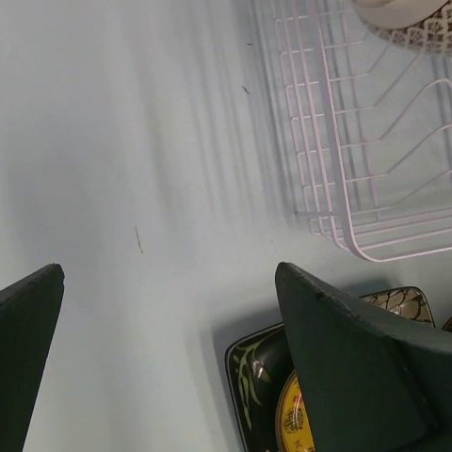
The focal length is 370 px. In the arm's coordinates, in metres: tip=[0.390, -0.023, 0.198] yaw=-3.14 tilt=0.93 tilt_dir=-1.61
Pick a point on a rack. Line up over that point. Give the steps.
Rack: at (373, 113)
Going straight down, the gripper lands at: (159, 257)
Offset right in the picture ≈ 0.206 m
Offset up in the picture ≈ 0.136 m
Picture right, in the arm's axes = (cos(yaw), sin(yaw)) = (cos(-3.14), sin(-3.14)) = (-1.000, -0.002)
Picture up, in the arm's axes = (-sin(yaw), cos(yaw)) = (0.002, -1.000)
Move = offset right × picture right + offset up × picture up = 0.206 × (-1.000, -0.002) + 0.136 × (0.002, -1.000) = (-0.206, -0.136) m
Target = tip + move = (0.390, -0.023) + (-0.206, -0.136) = (0.184, -0.159) m
Distance to move = √((-0.206)² + (-0.136)²) = 0.247 m
Already lined up (within 0.02 m)? 0.247 ≥ 0.02, so no
